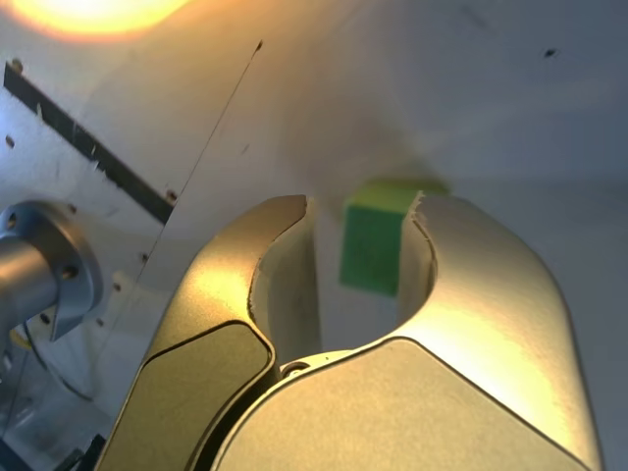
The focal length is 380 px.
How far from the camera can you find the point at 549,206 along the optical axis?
16.3 cm

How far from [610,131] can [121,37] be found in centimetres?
24.1

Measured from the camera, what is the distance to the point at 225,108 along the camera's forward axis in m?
0.204

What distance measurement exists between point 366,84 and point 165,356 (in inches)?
5.74

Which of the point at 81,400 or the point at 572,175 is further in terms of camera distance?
the point at 81,400

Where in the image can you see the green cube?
(374, 247)

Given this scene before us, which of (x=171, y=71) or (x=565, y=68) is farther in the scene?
(x=171, y=71)

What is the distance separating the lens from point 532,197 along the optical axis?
165 millimetres

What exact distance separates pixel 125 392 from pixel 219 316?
0.370m

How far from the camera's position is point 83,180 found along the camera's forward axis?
272 mm

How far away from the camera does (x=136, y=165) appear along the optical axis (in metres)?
0.246

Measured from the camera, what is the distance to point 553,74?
0.145 metres

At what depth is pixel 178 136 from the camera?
0.736ft

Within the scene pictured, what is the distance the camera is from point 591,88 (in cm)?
14.2

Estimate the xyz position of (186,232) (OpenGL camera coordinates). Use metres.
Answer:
(-0.082, 0.003, -0.254)

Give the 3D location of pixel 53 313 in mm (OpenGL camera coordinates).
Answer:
(-221, -66, -325)

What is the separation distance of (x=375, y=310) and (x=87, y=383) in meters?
0.343

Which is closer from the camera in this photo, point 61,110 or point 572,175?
point 572,175
